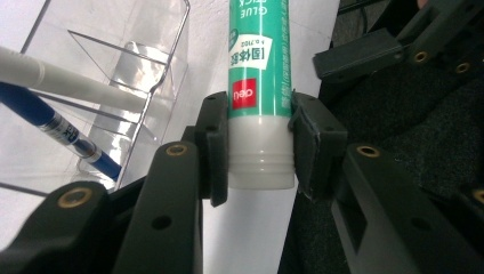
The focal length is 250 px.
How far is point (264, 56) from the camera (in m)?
0.100
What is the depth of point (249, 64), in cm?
10.0
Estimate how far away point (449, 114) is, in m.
0.265
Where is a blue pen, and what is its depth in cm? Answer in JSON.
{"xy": [18, 99], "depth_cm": 10.8}
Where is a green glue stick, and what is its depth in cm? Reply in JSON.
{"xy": [260, 156], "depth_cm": 9.5}
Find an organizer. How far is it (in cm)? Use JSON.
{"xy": [102, 49], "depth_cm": 15.2}
